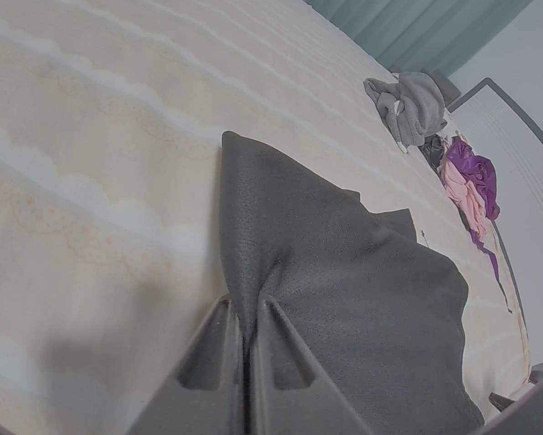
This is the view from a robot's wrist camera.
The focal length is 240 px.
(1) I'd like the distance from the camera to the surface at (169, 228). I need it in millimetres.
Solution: Looking through the camera, the surface at (169, 228) is about 109 millimetres away.
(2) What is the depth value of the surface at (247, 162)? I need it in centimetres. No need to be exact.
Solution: In this image, the depth of the surface at (247, 162) is roughly 14 centimetres.
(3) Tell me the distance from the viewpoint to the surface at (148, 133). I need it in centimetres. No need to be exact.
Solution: The depth of the surface at (148, 133) is 12 centimetres.
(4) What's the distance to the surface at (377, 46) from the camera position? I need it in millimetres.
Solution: Relative to the camera, the surface at (377, 46) sits at a depth of 1229 millimetres.
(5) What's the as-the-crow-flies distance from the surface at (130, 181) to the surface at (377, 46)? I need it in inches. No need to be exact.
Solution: The distance separating the surface at (130, 181) and the surface at (377, 46) is roughly 68 inches.
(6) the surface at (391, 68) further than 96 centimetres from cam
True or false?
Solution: True.
